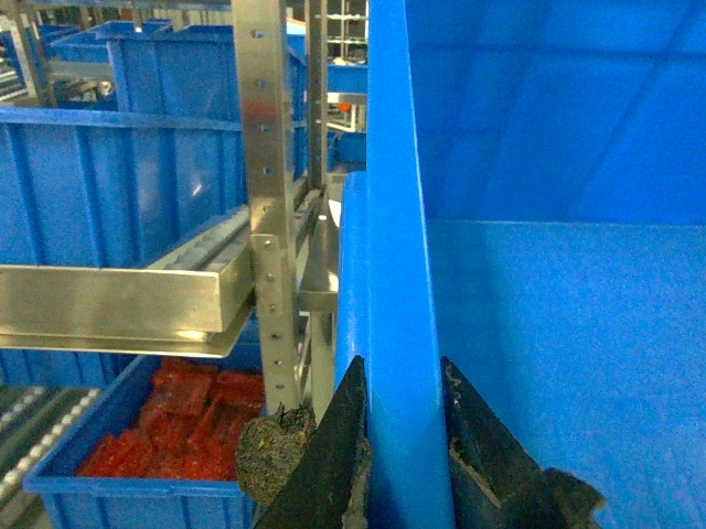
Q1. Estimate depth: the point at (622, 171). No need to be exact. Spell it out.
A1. Twenty-seven centimetres

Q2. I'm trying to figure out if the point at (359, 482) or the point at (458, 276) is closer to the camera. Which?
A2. The point at (359, 482)

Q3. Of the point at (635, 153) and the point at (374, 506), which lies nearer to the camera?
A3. The point at (374, 506)

